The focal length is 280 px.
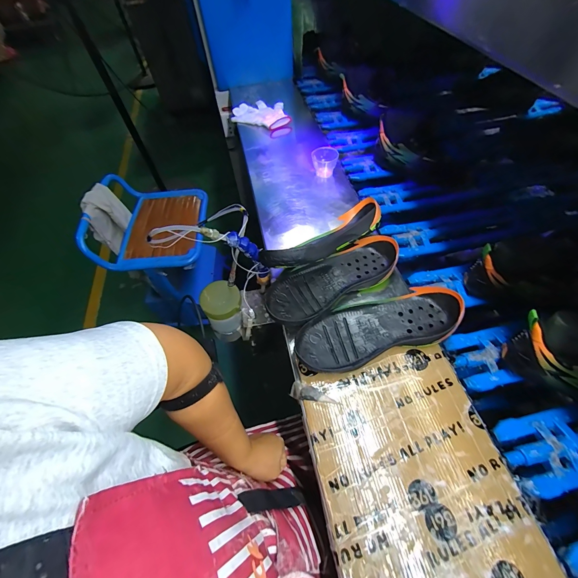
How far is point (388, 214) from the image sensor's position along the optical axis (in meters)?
0.695

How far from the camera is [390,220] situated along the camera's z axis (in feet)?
2.262

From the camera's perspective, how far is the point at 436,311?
0.452m

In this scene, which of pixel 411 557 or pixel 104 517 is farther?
pixel 411 557

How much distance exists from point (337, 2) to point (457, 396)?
4.087 ft

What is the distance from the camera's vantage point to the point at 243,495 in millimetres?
358

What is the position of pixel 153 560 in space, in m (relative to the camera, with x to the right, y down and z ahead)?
(-0.079, 0.158, 0.164)

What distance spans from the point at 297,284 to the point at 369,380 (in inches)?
7.75

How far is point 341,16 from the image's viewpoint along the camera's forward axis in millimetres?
985

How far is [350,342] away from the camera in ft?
1.455

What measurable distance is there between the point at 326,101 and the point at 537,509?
3.937ft

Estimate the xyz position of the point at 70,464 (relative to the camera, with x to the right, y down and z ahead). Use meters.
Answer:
(-0.119, 0.095, 0.153)

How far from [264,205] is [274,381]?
0.755 meters

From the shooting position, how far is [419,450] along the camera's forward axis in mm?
372

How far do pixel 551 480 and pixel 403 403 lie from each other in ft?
0.706

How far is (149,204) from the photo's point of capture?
104.6 cm

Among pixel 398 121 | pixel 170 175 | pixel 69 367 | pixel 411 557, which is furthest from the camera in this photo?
pixel 170 175

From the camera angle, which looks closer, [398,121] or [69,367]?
[69,367]

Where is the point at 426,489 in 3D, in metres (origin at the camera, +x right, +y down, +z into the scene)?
(0.170, 0.248, 0.350)

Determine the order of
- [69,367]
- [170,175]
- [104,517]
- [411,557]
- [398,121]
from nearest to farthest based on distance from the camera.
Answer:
[104,517] < [69,367] < [411,557] < [398,121] < [170,175]

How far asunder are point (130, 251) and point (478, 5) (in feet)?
3.911

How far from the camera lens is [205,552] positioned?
0.191m

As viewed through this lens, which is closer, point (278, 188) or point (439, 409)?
point (439, 409)
